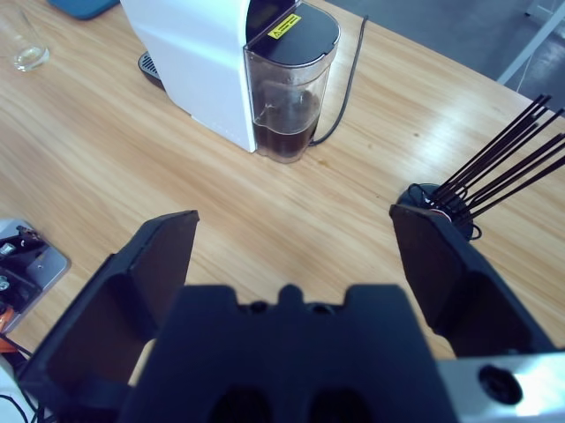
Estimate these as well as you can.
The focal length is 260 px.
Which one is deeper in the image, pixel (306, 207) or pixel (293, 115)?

Pixel (306, 207).

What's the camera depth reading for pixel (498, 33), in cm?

Approximately 184.1 centimetres.

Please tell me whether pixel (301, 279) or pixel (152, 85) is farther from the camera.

Pixel (152, 85).

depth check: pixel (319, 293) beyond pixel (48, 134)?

No.

